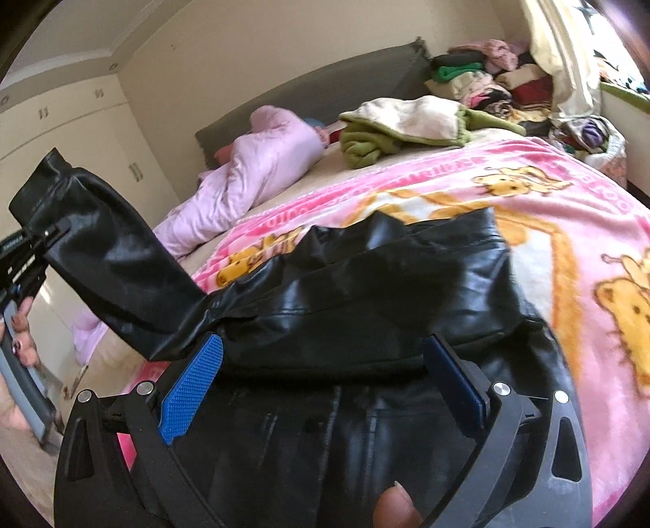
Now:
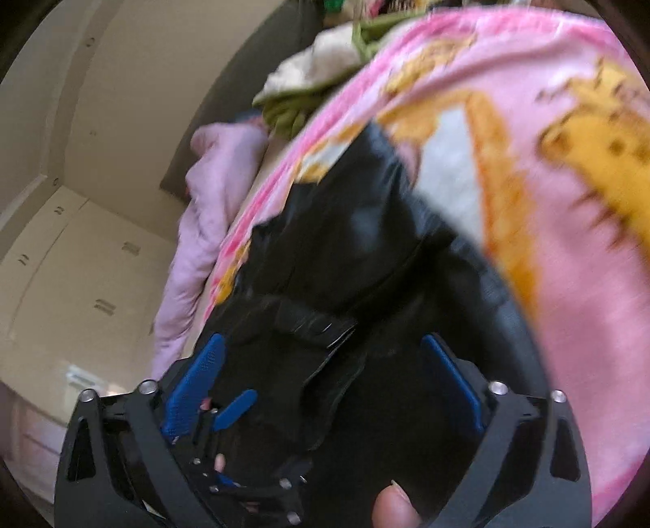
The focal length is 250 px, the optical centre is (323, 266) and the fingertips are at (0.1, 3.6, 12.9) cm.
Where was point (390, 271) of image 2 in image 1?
[488, 332]
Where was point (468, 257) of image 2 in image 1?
[552, 342]
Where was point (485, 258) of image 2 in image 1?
[559, 345]
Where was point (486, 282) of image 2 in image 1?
[560, 360]
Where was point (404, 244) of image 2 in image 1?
[507, 316]
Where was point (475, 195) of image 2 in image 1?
[549, 303]
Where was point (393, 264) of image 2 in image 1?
[492, 328]
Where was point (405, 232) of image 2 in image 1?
[510, 308]
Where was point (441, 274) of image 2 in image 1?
[528, 349]
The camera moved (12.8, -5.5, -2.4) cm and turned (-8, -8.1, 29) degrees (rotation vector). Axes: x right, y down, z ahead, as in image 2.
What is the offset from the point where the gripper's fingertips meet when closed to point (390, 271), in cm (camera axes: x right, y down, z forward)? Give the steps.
Same point in image 1: (488, 332)
Lens distortion: too large to triangulate
Depth ≈ 17.9 cm
Right of the camera = (x - centre x) · depth / focal length = (390 - 323) · 17.9 / 250 = 4.8 cm
Down from the camera = (y - centre y) · depth / focal length = (271 - 266) · 17.9 / 250 = 0.4 cm
Offset = (right, down, depth) - fingertips = (4.8, 0.4, 17.9) - (0.1, 3.6, 12.9) = (4.7, -3.2, 5.0) cm
Between the fingers? no
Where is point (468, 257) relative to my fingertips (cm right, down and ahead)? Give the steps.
Same point in image 1: (552, 342)
Lens distortion: too large to triangulate
Depth ≈ 13.3 cm
Right of the camera ≈ 8.8 cm
Down from the camera ≈ -0.5 cm
Offset = (right, down, depth) - fingertips = (8.8, -0.5, 13.3) - (0.1, 3.6, 12.9) = (8.7, -4.1, 0.4) cm
Between the fingers? no
